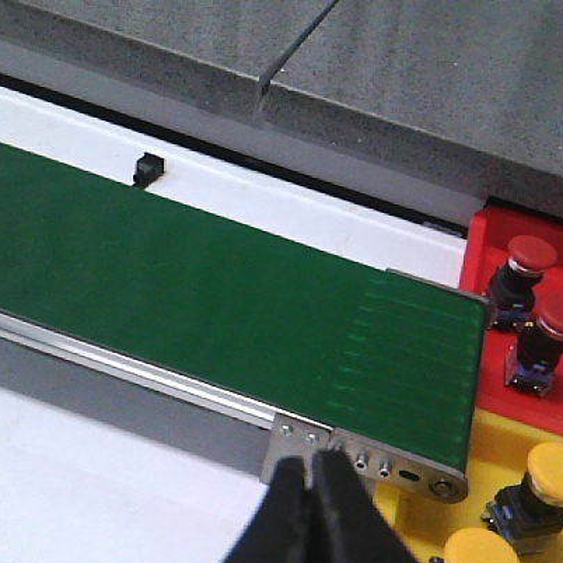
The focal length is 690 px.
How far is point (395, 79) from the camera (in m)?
0.660
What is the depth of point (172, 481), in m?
0.421
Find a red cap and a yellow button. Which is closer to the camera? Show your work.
Red cap: at (531, 252), depth ≈ 52.5 cm
Yellow button: at (482, 560), depth ≈ 33.4 cm
Compare the depths: 33.4 < 52.5
Closer to the camera: yellow button
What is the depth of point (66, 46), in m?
0.644
